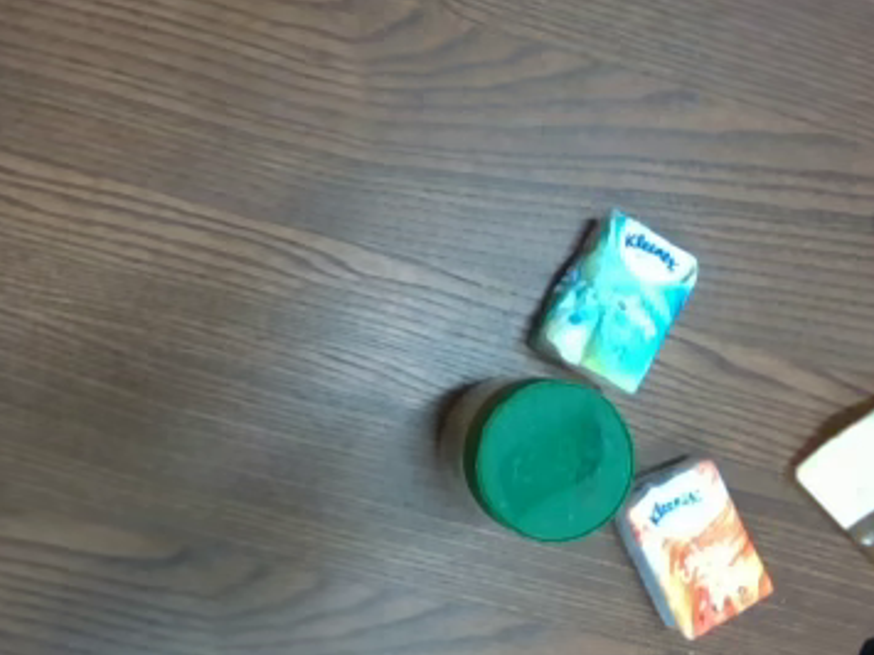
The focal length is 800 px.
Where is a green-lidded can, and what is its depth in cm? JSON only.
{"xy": [540, 456], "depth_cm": 31.5}
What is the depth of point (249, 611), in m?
0.39
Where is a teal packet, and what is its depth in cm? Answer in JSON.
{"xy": [621, 291], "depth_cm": 37.4}
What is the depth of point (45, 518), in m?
0.38
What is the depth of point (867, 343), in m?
0.42
